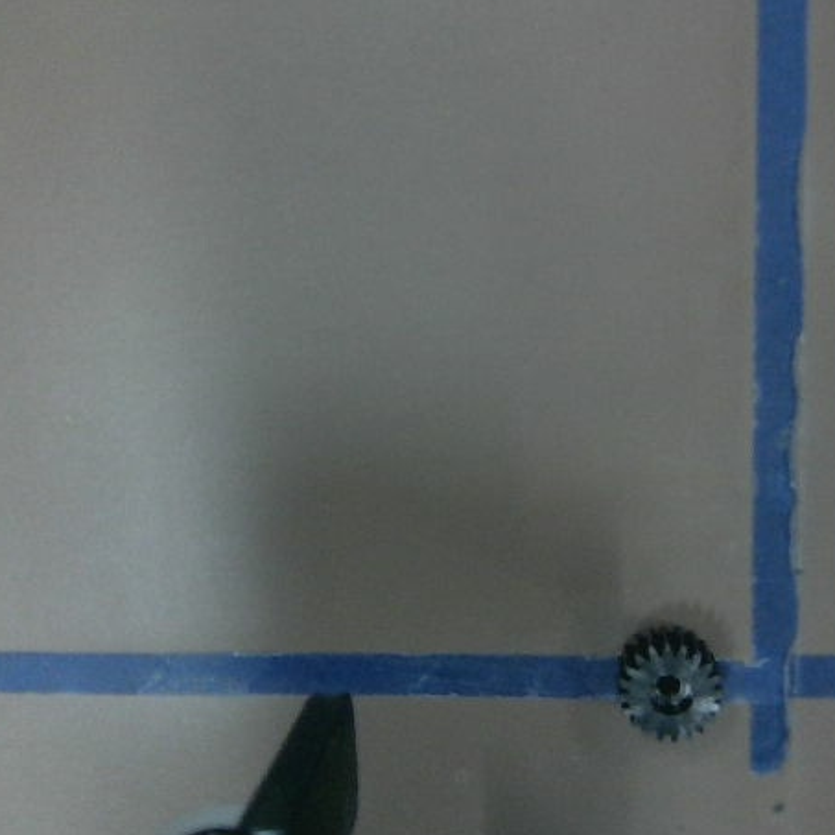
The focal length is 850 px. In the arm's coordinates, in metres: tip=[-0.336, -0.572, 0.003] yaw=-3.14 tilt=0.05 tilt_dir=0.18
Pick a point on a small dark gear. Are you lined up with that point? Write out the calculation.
Small dark gear: at (671, 682)
Spot straight below the gripper: (607, 667)
Gap right in the image: about 0.014 m
Gap up in the image: about -0.002 m
Image right, in the arm's axes = (cos(yaw), sin(yaw)) = (cos(-3.14), sin(-3.14)) = (-1.000, -0.002)
Image up, in the arm's axes = (-sin(yaw), cos(yaw)) = (0.002, -1.000)
Move = gap right * image right + gap up * image up = 0.014 * (-1.000, -0.002) + (-0.002) * (0.002, -1.000) = (-0.014, 0.002) m
New position = tip + move = (-0.336, -0.572) + (-0.014, 0.002) = (-0.350, -0.570) m
Distance to move = sqrt((-0.014)^2 + 0.002^2) = 0.014 m
Lined up (within 0.02 m)? 0.014 < 0.02, so yes
